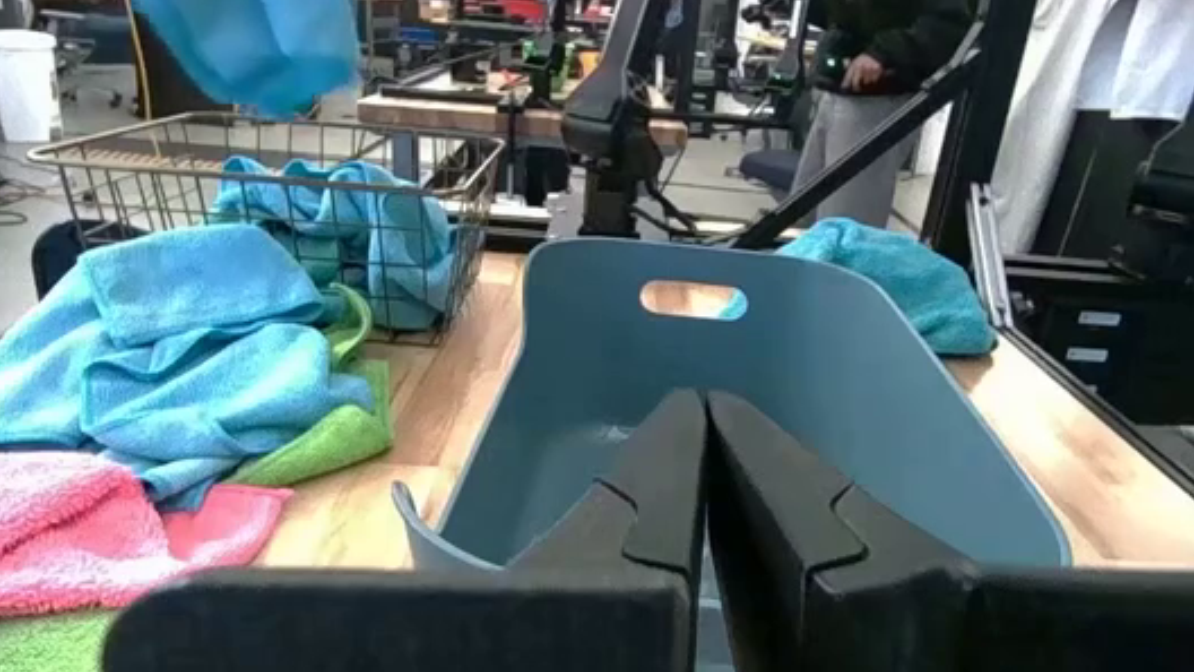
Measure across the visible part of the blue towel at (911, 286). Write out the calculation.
Physical size ~ 17.5 cm
Endpoints: (815, 226), (993, 338)
Size in the image = sqrt((993 - 815)**2 + (338 - 226)**2) = 210 px
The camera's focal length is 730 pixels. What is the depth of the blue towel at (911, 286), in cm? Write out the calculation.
Distance = focal length * physical size / size in the image = 730 * 17.5 / 210 = 60.8 cm
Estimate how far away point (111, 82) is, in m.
5.061
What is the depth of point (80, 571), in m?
0.264
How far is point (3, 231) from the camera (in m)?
3.169
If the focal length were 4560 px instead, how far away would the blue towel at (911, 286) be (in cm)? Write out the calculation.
Distance = focal length * physical size / size in the image = 4560 * 17.5 / 210 = 380.0 cm
